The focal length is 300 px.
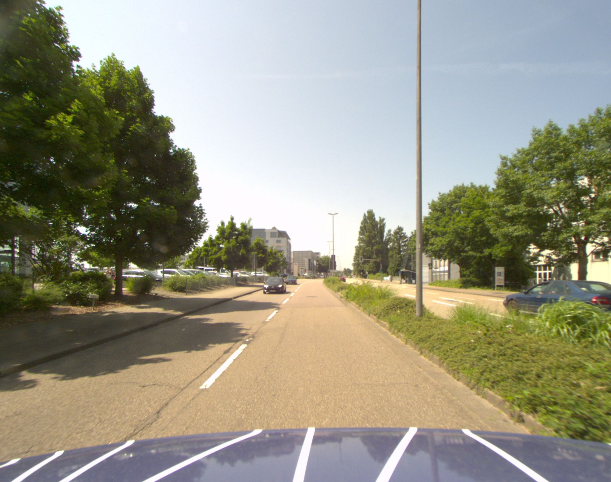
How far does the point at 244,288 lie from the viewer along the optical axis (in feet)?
96.6

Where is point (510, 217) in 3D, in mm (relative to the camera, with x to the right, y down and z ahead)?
(16191, -1760, 23863)

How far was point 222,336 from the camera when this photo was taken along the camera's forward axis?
821 centimetres

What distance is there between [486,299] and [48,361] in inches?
869

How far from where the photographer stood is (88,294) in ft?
41.7

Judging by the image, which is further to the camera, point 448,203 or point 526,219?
point 448,203

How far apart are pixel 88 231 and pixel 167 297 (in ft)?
18.3

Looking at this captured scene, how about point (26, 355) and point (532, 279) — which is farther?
point (532, 279)

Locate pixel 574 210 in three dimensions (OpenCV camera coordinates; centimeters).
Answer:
(1837, -201, 2060)

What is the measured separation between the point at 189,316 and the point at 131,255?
4.78m

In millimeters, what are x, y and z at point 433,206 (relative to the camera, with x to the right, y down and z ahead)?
(20494, -5251, 48818)

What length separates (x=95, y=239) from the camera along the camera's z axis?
1491 centimetres

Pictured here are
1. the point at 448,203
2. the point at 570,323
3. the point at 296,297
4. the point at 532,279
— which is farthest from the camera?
the point at 448,203

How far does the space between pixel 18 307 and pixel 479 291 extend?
3188cm

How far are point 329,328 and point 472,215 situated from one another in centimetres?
2971

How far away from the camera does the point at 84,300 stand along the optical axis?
12.3m

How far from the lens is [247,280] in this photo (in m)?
37.4

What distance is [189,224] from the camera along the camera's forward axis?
14.7 m

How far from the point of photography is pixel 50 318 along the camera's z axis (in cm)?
1017

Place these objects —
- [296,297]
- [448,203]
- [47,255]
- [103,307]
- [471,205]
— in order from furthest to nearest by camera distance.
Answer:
[448,203], [471,205], [296,297], [47,255], [103,307]

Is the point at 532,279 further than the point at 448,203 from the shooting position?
No

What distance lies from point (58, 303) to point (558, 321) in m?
14.3

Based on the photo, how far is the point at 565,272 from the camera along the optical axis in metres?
35.5
